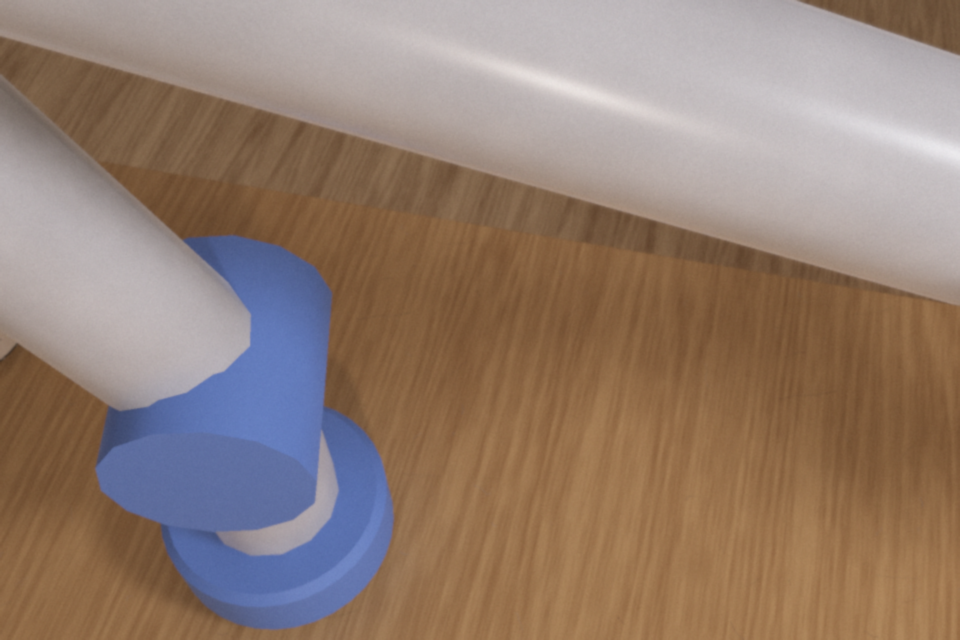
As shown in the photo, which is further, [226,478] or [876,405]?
[876,405]

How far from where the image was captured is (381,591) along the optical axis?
49.1 cm

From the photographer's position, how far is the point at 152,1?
0.216 meters

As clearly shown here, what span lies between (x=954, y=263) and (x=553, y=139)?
0.103 m

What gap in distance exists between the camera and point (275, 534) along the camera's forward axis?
45.2cm

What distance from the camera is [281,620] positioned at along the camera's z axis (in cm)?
47.2

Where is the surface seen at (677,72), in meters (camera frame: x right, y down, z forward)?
(0.042, -0.053, 0.232)

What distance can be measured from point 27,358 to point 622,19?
447 millimetres

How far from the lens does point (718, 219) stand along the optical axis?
0.838ft

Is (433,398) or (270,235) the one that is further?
(270,235)

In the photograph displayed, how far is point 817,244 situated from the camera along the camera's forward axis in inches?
10.22

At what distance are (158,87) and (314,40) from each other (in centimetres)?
186.0

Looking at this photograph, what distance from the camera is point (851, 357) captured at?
1.808 ft

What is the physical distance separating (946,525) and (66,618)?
1.316 feet

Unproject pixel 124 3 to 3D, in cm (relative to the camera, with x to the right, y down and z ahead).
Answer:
(-7.1, -6.3, 21.6)

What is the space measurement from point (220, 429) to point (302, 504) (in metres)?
0.056

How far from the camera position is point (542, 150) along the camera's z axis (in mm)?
239

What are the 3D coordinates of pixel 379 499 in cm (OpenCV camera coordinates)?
(-4.4, 7.9, 48.1)

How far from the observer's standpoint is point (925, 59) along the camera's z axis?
9.96 inches

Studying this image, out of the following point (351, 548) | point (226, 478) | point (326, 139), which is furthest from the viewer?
point (326, 139)

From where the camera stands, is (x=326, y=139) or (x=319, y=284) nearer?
(x=319, y=284)

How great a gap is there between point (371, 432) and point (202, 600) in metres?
0.113

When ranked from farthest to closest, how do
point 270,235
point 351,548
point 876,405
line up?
point 270,235
point 876,405
point 351,548
